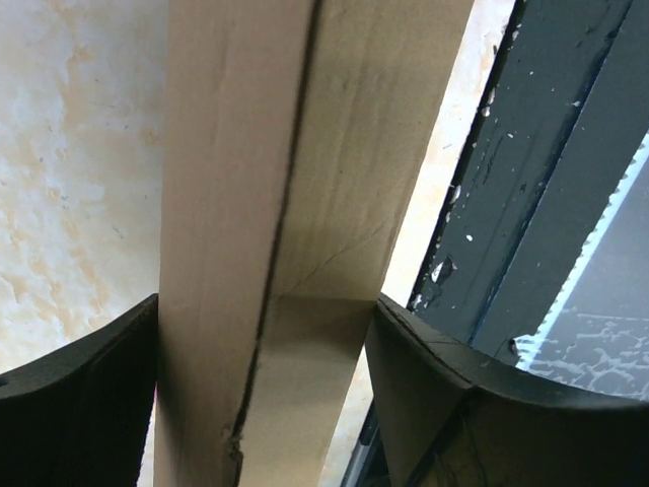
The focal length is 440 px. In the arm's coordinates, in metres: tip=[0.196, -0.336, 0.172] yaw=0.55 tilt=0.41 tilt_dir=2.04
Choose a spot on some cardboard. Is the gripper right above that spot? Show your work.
Cardboard: at (338, 156)
Where the gripper would land: (257, 165)
Gap right in the picture ≈ 0.014 m
Gap up in the picture ≈ 0.057 m
Picture right, in the arm's axes = (cos(yaw), sin(yaw)) = (cos(0.55), sin(0.55)) = (0.853, 0.523)
Picture up, in the arm's axes = (-sin(yaw), cos(yaw)) = (-0.523, 0.853)
Move = gap right * picture right + gap up * picture up = 0.014 * (0.853, 0.523) + 0.057 * (-0.523, 0.853) = (-0.018, 0.056) m
Goal = tip + move = (0.196, -0.336) + (-0.018, 0.056) = (0.178, -0.280) m
Distance to move = sqrt((-0.018)^2 + 0.056^2) = 0.059 m
Lined up (within 0.02 m)? 0.059 >= 0.02, so no
